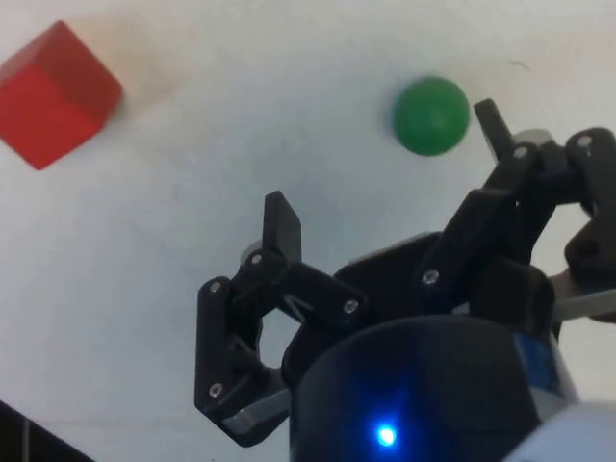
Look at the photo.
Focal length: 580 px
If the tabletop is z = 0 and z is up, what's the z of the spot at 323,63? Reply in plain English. It's 0.000m up.
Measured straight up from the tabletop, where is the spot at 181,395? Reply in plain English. It's 0.000m up.
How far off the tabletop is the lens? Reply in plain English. The camera is at 0.308m.
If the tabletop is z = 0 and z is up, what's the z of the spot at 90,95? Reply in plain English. Its height is 0.026m.
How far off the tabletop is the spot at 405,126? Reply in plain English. Its height is 0.033m.
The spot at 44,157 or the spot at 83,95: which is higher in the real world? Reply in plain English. The spot at 44,157 is higher.
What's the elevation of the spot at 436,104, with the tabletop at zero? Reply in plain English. Its height is 0.032m.
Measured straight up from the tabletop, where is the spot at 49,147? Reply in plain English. Its height is 0.050m.
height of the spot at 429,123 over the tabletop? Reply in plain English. It's 0.037m up.
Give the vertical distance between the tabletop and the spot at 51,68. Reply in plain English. Its height is 0.033m.
